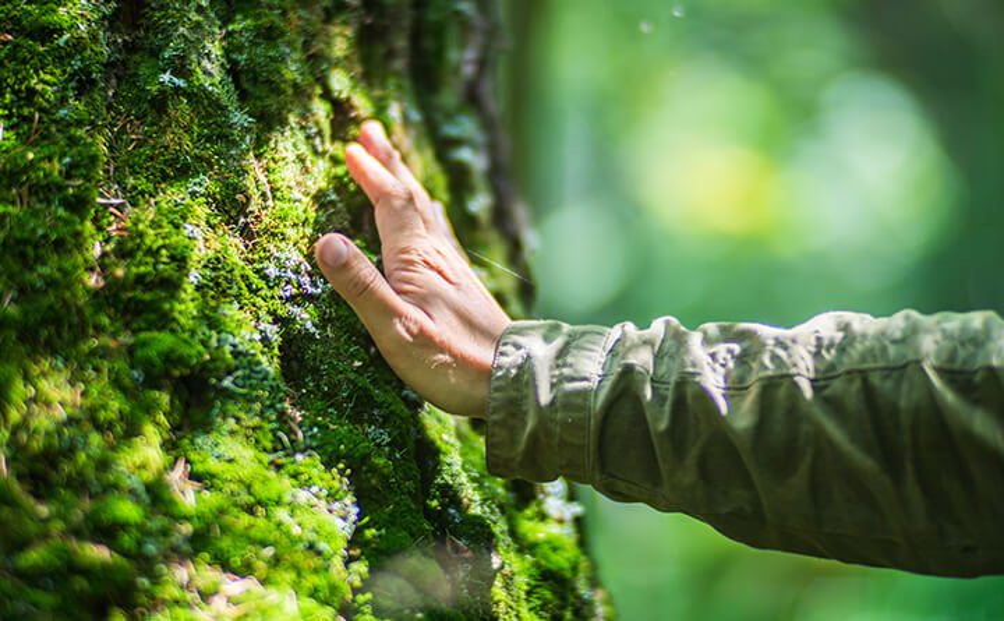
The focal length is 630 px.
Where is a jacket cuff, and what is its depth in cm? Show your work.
Position in the image: (543, 401)
Opposite edges: (529, 479), (557, 321)
Apparent size = sqrt((557 - 529)^2 + (479 - 321)^2) = 160 px
Actual size ≈ 9.8 cm
Distance from the camera = focal length * actual size / apparent size = 630 * 9.8 / 160 = 38.6 cm
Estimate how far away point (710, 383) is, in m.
0.356
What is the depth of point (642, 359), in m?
0.375
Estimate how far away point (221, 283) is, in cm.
35.4
